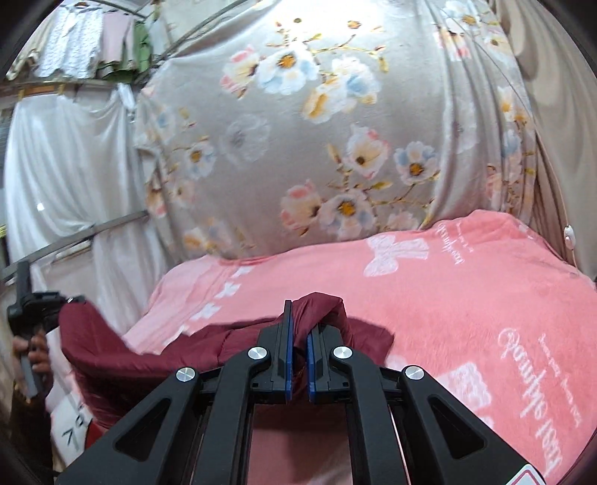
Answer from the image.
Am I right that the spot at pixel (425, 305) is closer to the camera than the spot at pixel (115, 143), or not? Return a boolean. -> true
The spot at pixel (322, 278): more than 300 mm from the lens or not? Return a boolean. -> true
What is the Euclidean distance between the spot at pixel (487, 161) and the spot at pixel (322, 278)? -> 745 mm
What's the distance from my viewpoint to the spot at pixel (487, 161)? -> 583 mm
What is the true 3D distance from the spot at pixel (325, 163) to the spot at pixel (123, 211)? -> 901 mm
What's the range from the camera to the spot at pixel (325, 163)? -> 786 mm
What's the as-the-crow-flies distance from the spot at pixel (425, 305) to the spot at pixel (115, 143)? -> 1364 mm
